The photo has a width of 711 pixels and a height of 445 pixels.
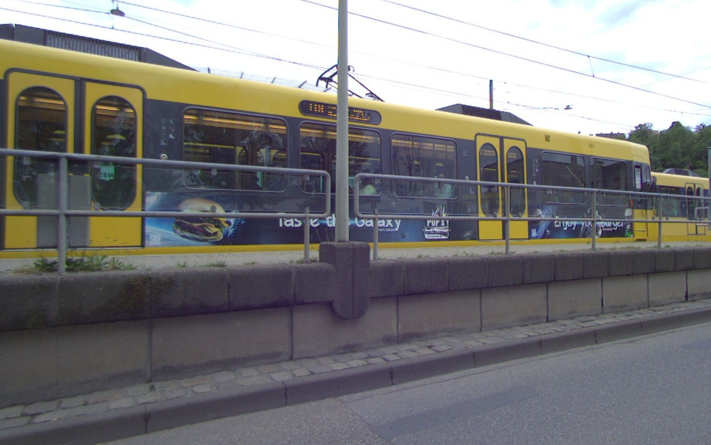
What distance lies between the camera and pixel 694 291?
7.73 metres

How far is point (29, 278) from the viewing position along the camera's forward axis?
3.29 metres

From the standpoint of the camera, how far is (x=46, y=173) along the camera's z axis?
11.6ft

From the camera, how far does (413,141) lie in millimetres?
10368

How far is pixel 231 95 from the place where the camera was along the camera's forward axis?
656cm

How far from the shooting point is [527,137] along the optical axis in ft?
30.8

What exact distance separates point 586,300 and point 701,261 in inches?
122

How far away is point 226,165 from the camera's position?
4.12 metres

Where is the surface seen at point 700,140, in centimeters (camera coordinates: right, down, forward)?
(872, -199, 1082)

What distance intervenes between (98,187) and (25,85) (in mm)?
2844

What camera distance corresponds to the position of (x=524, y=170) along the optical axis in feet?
30.6

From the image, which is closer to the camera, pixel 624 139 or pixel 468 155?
pixel 468 155

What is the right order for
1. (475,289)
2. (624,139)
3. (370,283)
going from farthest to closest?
(624,139), (475,289), (370,283)

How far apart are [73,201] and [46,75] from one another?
2832mm

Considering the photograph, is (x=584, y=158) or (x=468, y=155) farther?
(x=584, y=158)

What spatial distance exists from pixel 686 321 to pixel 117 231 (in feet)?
26.8

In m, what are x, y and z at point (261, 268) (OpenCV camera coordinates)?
(-0.83, 0.39, 4.02)

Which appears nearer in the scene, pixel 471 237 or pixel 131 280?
pixel 131 280

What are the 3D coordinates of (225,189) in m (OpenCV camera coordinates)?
(-1.84, -0.45, 6.44)

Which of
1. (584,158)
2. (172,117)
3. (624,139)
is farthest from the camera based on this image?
(624,139)

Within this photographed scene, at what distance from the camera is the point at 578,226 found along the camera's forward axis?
10.0m

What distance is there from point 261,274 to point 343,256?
817 millimetres

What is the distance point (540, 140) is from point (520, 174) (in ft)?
3.33
